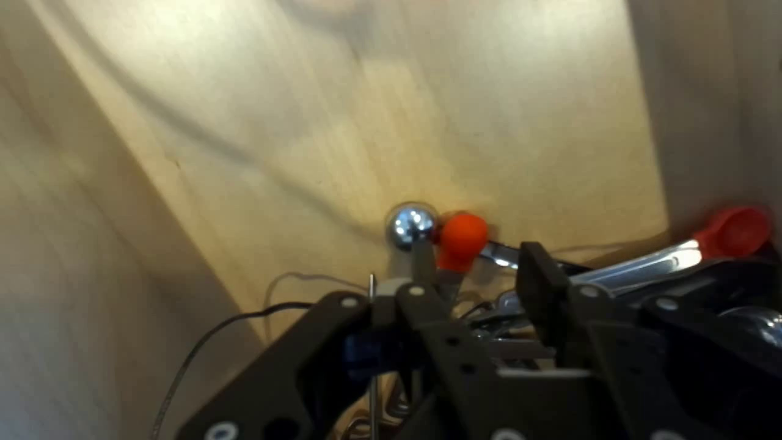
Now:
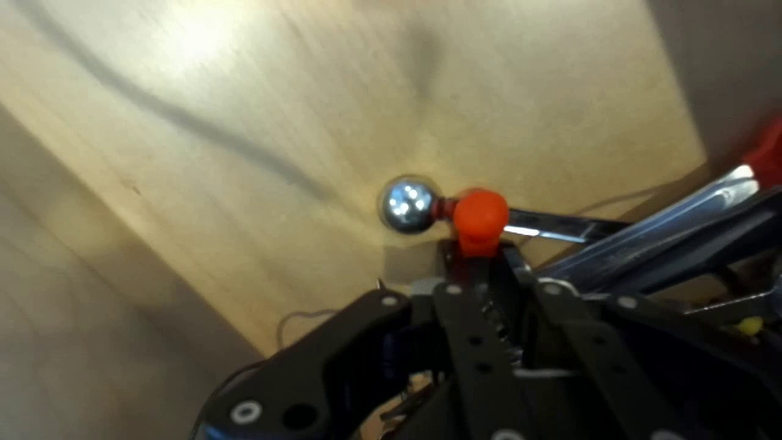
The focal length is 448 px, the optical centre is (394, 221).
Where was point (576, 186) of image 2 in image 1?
[561, 228]
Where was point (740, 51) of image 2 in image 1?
[708, 141]
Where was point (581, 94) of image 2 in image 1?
[579, 152]
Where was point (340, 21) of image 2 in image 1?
[394, 54]
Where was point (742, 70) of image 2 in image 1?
[707, 157]
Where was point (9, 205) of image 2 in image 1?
[53, 156]
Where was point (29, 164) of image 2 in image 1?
[82, 122]
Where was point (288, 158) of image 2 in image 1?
[322, 160]
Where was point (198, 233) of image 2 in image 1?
[224, 212]
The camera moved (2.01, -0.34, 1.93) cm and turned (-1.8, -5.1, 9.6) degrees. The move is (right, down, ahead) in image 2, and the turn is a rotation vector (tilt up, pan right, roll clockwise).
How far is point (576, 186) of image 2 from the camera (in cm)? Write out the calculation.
Match in image 1: (561, 228)
Lens distortion: small
Without the rotation = (561, 228) rotated by (1.8, 5.1, -9.6) degrees = (606, 182)
Shift in x = 606 - 576 = 30 px
Pixels from centre = 606 - 394 = 212 px
Depth = (focal length * move right - pixels from centre * move ahead) / shift = (448 * 2.01 - 212 * 1.93) / 30 = (900.48 - 409.16) / 30 = 491.32 / 30 = 16.4 cm
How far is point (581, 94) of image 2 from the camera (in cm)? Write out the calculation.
Match in image 1: (579, 152)
Lens distortion: small
Without the rotation = (579, 152) rotated by (1.8, 5.1, -9.6) degrees = (613, 100)
Shift in x = 613 - 581 = 32 px
Pixels from centre = 613 - 394 = 219 px
Depth = (focal length * move right - pixels from centre * move ahead) / shift = (448 * 2.01 - 219 * 1.93) / 32 = (900.48 - 422.67) / 32 = 477.81 / 32 = 14.9 cm
